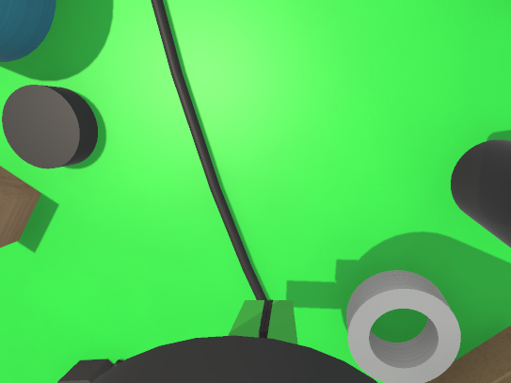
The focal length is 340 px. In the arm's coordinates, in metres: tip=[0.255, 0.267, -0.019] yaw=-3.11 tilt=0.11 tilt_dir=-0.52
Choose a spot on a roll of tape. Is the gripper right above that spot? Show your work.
Roll of tape: pixel (409, 354)
Where the gripper would land: (292, 241)
Gap right in the picture ≈ 0.061 m
Gap up in the picture ≈ -0.054 m
Picture right, in the arm's axes = (cos(yaw), sin(yaw)) = (cos(-3.11), sin(-3.11)) = (-1.000, -0.032)
Picture up, in the arm's axes = (-sin(yaw), cos(yaw)) = (0.032, -1.000)
Move = gap right × picture right + gap up × picture up = 0.061 × (-1.000, -0.032) + (-0.054) × (0.032, -1.000) = (-0.063, 0.052) m
New position = tip + move = (0.255, 0.267) + (-0.063, 0.052) = (0.192, 0.319) m
Length of the move = √((-0.063)² + 0.052²) = 0.082 m
Lined up (within 0.02 m)? 0.082 ≥ 0.02, so no
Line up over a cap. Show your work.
Cap: pixel (49, 126)
Where the gripper would land: (292, 241)
Gap right in the picture ≈ -0.114 m
Gap up in the picture ≈ 0.057 m
Picture right, in the arm's axes = (cos(yaw), sin(yaw)) = (cos(-3.11), sin(-3.11)) = (-1.000, -0.032)
Picture up, in the arm's axes = (-sin(yaw), cos(yaw)) = (0.032, -1.000)
Move = gap right × picture right + gap up × picture up = -0.114 × (-1.000, -0.032) + 0.057 × (0.032, -1.000) = (0.116, -0.053) m
New position = tip + move = (0.255, 0.267) + (0.116, -0.053) = (0.371, 0.214) m
Length of the move = √(0.116² + (-0.053)²) = 0.128 m
Lined up before the move (within 0.02 m)? 0.128 ≥ 0.02, so no
